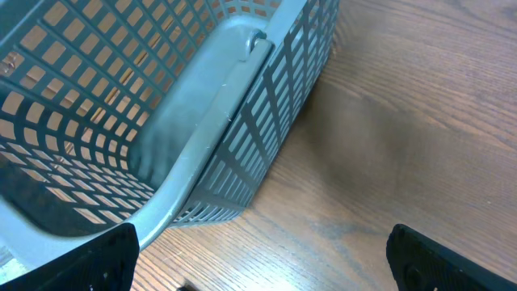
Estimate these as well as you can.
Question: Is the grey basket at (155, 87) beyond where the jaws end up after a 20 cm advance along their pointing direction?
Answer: Yes

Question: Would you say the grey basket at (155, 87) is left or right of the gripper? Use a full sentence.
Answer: Relative to the gripper, the grey basket at (155, 87) is on the left.

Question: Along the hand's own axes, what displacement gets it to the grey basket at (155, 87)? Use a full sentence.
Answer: Measured from the fingertips in the gripper's frame, the grey basket at (155, 87) lies 17.8 cm left, 3.4 cm down and 36.9 cm forward.

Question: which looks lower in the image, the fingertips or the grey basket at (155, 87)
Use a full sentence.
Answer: The fingertips are lower in the image.

